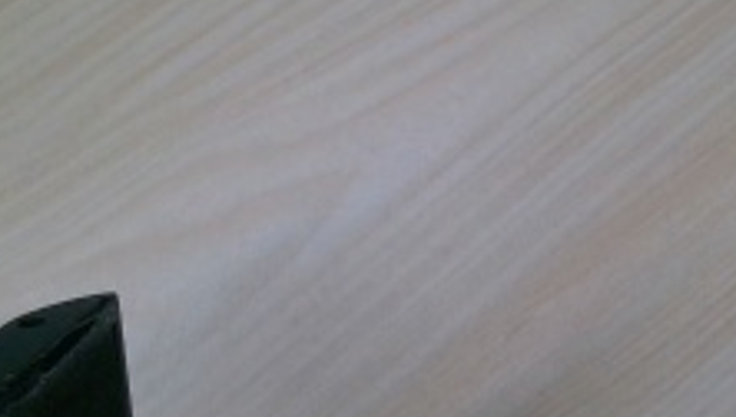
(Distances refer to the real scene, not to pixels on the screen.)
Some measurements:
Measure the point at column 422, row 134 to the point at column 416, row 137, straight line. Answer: The Euclidean distance from the point at column 422, row 134 to the point at column 416, row 137 measures 0.2 cm.
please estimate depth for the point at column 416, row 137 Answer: The image puts the point at column 416, row 137 at a depth of 19.6 cm.
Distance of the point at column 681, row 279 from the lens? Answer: The point at column 681, row 279 has a depth from the camera of 17.5 cm.
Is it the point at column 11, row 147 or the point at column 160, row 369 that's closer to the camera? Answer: Of the point at column 11, row 147 and the point at column 160, row 369, nearest the camera position is the point at column 160, row 369.
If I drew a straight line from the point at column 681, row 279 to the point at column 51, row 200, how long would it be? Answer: Going straight from the point at column 681, row 279 to the point at column 51, row 200 covers 16.2 cm.
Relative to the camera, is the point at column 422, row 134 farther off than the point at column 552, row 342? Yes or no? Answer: Yes.
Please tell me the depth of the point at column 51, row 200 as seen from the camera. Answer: Judging by eye, the point at column 51, row 200 is 19.3 cm from the camera.
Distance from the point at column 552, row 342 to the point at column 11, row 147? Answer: The 3D distance between the point at column 11, row 147 and the point at column 552, row 342 comes to 15.0 cm.
